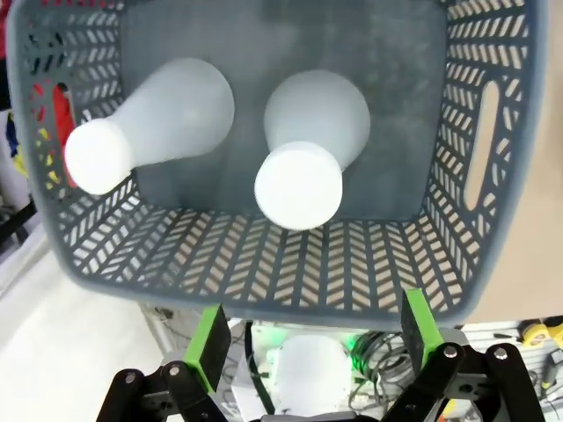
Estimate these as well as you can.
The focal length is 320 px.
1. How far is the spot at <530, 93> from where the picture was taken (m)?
0.113 m
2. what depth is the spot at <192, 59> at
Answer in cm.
23.5 cm
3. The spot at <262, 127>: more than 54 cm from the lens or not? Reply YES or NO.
NO
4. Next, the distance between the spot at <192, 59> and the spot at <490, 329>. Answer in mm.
682 mm
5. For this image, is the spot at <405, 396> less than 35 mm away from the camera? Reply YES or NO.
NO
